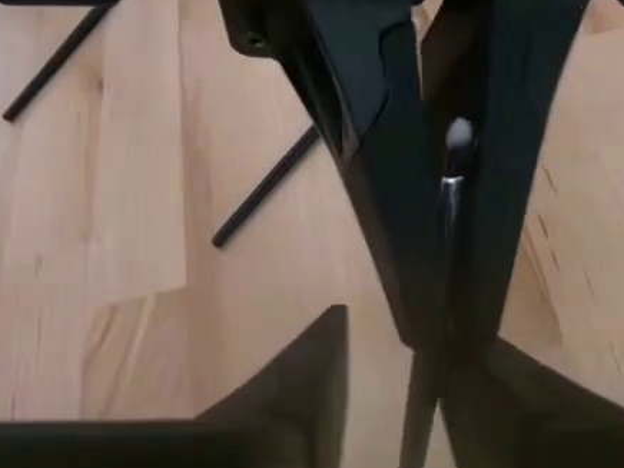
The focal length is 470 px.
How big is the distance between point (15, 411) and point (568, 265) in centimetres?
22.4

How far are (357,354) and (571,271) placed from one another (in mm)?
86

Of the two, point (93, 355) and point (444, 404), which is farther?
point (93, 355)

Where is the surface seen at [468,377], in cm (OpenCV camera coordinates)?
(2.7, 2.5, 7.8)

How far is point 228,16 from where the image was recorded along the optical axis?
100 mm

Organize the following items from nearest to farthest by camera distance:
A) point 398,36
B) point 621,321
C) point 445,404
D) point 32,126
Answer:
point 398,36, point 445,404, point 621,321, point 32,126

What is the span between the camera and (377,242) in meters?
0.077

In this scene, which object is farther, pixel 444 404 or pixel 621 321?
pixel 621 321

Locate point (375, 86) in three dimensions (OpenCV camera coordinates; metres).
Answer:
(0.010, -0.022, 0.070)

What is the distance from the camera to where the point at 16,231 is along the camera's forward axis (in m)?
0.237

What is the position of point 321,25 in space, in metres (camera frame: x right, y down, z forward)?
(0.002, -0.030, 0.068)

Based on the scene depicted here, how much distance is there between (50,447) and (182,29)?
0.935 feet

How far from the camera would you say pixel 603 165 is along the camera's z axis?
0.183m

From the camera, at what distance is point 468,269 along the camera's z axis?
0.074 m

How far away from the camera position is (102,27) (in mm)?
298

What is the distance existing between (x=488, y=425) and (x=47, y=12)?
0.361m

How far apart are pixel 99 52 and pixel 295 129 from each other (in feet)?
0.473

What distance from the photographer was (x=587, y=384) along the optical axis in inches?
5.84

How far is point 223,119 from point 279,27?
148 millimetres

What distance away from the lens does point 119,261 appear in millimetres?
215

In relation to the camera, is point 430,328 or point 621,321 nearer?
point 430,328

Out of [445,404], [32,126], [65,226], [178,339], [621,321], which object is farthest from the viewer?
[32,126]

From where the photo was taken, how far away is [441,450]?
15.0 centimetres
